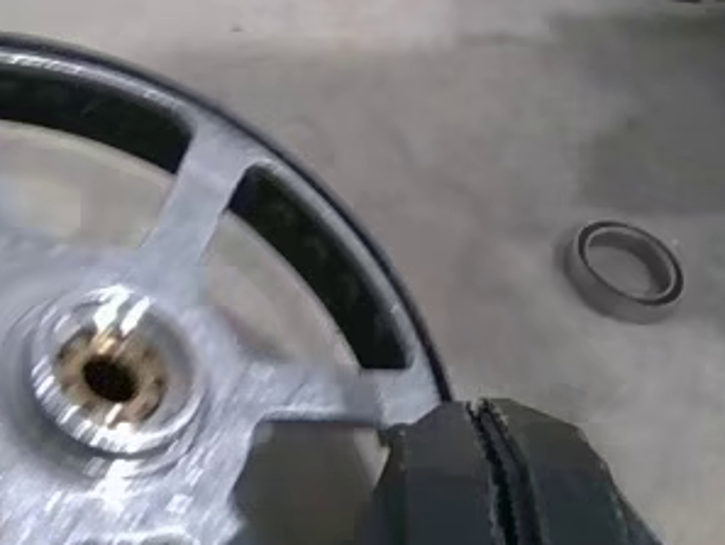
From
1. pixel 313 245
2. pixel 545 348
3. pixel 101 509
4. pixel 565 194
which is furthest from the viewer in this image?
pixel 565 194

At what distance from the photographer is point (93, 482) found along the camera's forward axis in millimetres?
85

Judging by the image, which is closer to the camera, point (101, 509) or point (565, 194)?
point (101, 509)

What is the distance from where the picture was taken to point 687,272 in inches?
6.38

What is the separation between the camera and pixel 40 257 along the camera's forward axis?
93 millimetres

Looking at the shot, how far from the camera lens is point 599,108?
189mm

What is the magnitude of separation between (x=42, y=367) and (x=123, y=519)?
0.61 inches

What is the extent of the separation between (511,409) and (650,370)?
6.0cm

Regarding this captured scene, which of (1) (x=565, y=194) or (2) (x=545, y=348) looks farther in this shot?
(1) (x=565, y=194)

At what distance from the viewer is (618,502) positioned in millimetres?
73

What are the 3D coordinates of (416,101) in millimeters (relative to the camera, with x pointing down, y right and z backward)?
(-30, 10, -174)

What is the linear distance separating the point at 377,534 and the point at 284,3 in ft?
0.433

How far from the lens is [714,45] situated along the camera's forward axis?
22.0 cm

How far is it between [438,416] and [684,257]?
0.089 metres

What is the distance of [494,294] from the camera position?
146mm

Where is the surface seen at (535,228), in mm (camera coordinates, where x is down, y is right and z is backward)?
(-7, 29, -159)

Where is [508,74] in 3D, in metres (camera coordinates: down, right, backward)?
(-0.038, 0.028, -0.188)

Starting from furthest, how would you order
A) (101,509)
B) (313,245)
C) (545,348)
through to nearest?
1. (545,348)
2. (313,245)
3. (101,509)

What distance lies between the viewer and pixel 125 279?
0.095m

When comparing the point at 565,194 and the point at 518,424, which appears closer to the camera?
the point at 518,424

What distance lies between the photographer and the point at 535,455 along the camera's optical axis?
0.078 m

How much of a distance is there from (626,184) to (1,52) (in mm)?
112

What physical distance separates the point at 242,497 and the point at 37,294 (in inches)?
1.38
